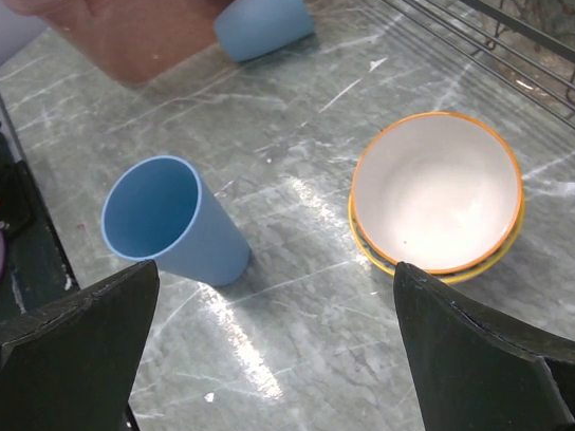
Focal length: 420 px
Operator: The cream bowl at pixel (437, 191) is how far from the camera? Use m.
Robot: 0.311
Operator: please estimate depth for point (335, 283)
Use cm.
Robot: 37.9
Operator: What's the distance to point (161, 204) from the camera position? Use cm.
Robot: 36.6
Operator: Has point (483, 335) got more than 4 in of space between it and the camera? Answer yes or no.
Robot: no
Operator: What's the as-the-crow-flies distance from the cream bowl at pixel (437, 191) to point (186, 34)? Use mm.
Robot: 387
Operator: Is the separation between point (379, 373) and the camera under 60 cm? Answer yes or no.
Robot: yes
